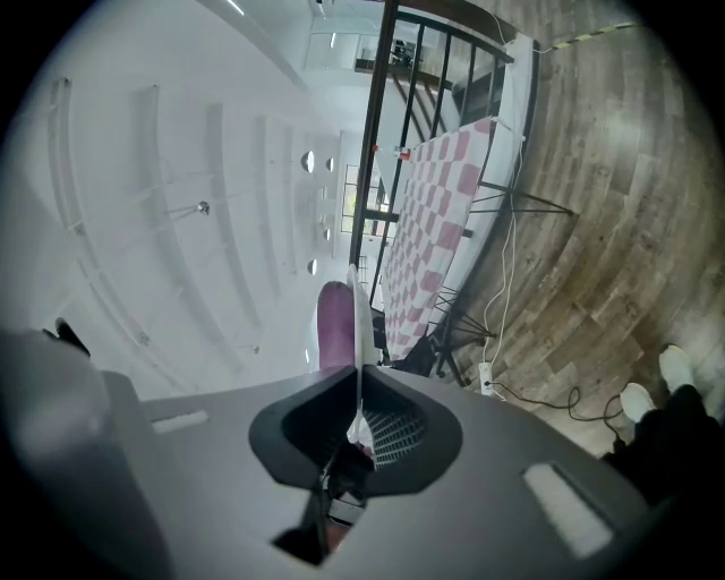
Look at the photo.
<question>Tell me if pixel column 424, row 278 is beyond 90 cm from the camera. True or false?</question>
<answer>False.</answer>
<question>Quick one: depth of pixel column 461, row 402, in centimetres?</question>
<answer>6.1 cm.</answer>
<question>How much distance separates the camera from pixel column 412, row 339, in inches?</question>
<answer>33.0 in.</answer>
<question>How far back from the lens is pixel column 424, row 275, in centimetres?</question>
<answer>63.5 cm.</answer>
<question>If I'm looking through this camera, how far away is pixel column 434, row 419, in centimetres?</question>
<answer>5.4 cm.</answer>
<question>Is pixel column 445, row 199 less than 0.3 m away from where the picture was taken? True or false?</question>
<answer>False.</answer>
